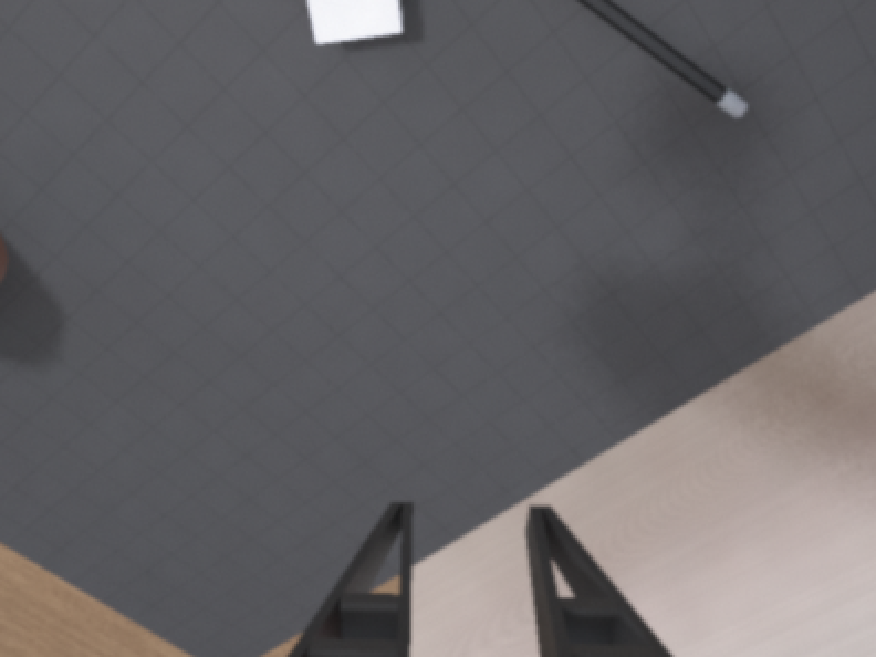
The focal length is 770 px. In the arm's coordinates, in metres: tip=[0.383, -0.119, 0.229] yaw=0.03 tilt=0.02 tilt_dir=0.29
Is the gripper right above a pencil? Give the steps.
Pencil: at (651, 43)
Going straight down, the gripper lands at: (429, 61)
Gap right in the image ~ 0.097 m
Gap up in the image ~ 0.012 m
Image right, in the arm's axes = (cos(yaw), sin(yaw)) = (cos(0.03), sin(0.03)) = (1.000, 0.030)
Image up, in the arm's axes = (-sin(yaw), cos(yaw)) = (-0.030, 1.000)
Move = gap right * image right + gap up * image up = 0.097 * (1.000, 0.030) + 0.012 * (-0.030, 1.000) = (0.097, 0.015) m
Target = tip + move = (0.383, -0.119) + (0.097, 0.015) = (0.480, -0.104) m
Distance to move = sqrt(0.097**2 + 0.015**2) = 0.098 m
Lined up (within 0.02 m)? 0.098 >= 0.02, so no
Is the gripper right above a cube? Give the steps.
Cube: at (352, 7)
Going straight down, the gripper lands at: (429, 61)
Gap right in the image ~ -0.032 m
Gap up in the image ~ 0.026 m
Image right, in the arm's axes = (cos(yaw), sin(yaw)) = (cos(0.03), sin(0.03)) = (1.000, 0.030)
Image up, in the arm's axes = (-sin(yaw), cos(yaw)) = (-0.030, 1.000)
Move = gap right * image right + gap up * image up = -0.032 * (1.000, 0.030) + 0.026 * (-0.030, 1.000) = (-0.033, 0.025) m
Target = tip + move = (0.383, -0.119) + (-0.033, 0.025) = (0.350, -0.094) m
Distance to move = sqrt((-0.033)**2 + 0.025**2) = 0.041 m
Lined up (within 0.02 m)? 0.041 >= 0.02, so no
